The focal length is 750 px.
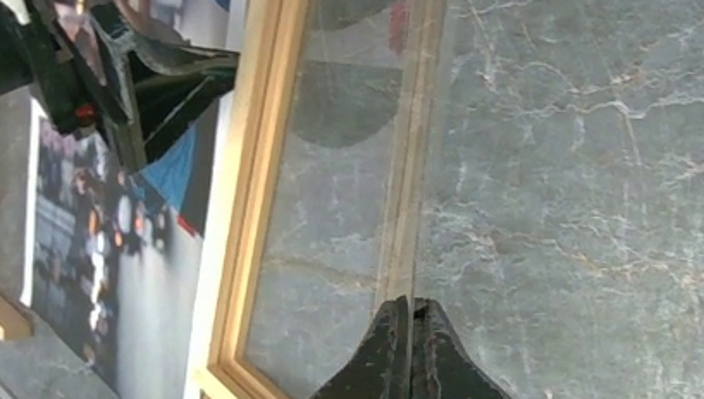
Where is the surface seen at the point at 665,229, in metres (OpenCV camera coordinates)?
(0.100, 0.010, 0.229)

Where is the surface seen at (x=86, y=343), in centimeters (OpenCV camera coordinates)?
(-19.6, 10.8, 56.8)

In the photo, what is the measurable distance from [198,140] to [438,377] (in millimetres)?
357

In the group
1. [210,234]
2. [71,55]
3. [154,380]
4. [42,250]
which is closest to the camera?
[71,55]

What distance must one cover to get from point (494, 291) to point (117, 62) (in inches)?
6.53

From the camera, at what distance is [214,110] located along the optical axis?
1.387ft

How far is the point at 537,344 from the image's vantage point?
10.53 inches

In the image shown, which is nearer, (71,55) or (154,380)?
(71,55)

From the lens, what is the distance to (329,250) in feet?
1.168

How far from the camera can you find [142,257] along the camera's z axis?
497mm

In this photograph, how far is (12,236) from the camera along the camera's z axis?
2.266 feet

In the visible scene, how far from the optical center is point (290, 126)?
0.378m

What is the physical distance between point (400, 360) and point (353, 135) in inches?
9.45

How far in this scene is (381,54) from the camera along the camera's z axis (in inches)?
12.84

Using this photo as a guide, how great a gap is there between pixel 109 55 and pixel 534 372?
20.1 centimetres

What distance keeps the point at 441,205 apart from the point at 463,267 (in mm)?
27

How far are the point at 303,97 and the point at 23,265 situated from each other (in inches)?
16.59

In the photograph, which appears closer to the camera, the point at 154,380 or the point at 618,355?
the point at 618,355

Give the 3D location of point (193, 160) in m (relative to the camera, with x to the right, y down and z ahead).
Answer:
(-0.090, -0.022, 0.442)

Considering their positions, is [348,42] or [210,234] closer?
[348,42]

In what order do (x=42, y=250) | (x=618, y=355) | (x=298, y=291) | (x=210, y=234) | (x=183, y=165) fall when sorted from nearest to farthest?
(x=618, y=355), (x=298, y=291), (x=210, y=234), (x=183, y=165), (x=42, y=250)

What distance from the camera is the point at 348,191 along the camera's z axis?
34.5 cm

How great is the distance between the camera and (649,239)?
23.3 cm
